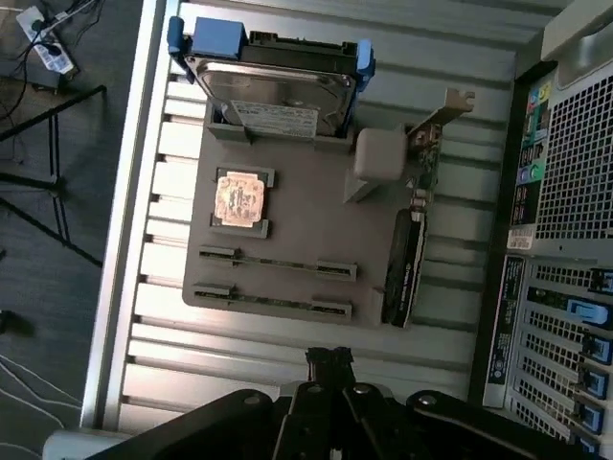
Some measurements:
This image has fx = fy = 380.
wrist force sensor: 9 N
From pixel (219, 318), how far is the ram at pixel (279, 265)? ~3.1 inches
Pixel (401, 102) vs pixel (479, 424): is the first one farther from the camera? Yes
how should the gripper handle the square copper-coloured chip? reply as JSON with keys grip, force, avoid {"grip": "by opposite edges", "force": "light", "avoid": "touching the contacts on the underside"}
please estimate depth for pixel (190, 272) Roughly 14.1 inches from the viewpoint.
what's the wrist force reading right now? The wrist force sensor reads 9 N.
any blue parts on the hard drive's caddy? Yes, the caddy has blue parts on it.
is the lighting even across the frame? No, the ridged metal surface is bright in places while the floor on the left is quite dark.
